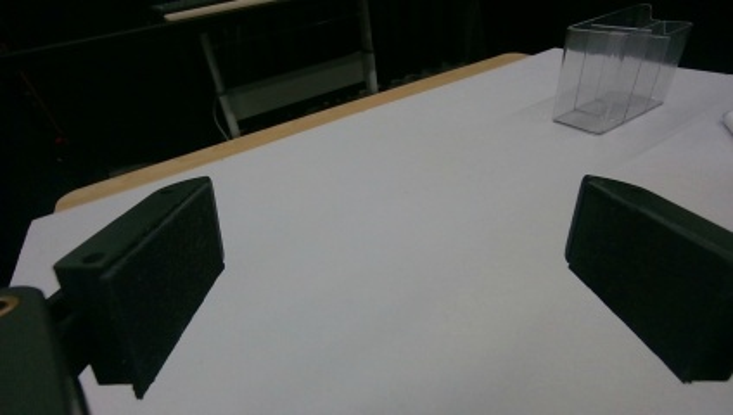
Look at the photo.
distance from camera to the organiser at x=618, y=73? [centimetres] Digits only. 37.0
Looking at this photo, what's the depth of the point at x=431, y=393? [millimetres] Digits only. 200
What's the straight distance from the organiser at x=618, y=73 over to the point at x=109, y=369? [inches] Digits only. 17.9
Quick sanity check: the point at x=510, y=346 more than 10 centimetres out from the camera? Yes.
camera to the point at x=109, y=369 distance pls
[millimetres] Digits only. 61
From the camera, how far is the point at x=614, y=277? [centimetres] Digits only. 8.4
